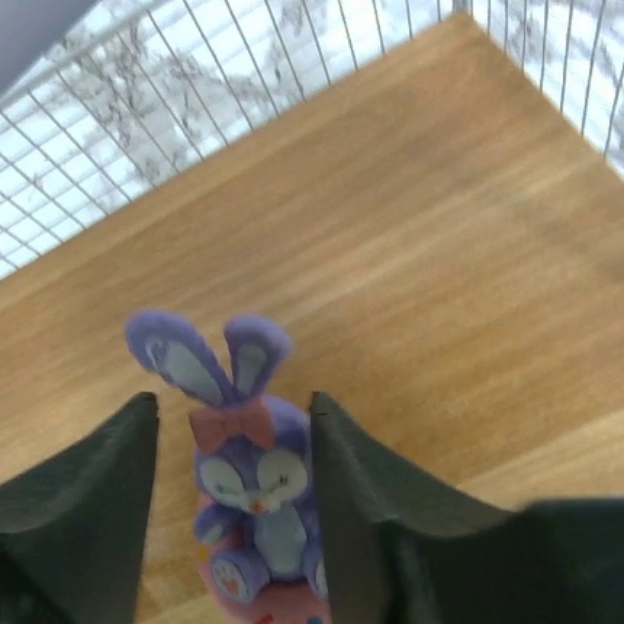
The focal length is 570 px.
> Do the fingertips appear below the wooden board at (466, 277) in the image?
yes
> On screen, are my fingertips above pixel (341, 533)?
yes
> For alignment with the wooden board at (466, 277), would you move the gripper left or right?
right
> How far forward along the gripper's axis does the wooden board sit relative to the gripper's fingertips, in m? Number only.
0.058
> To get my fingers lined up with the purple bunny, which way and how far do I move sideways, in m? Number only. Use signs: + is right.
0.004
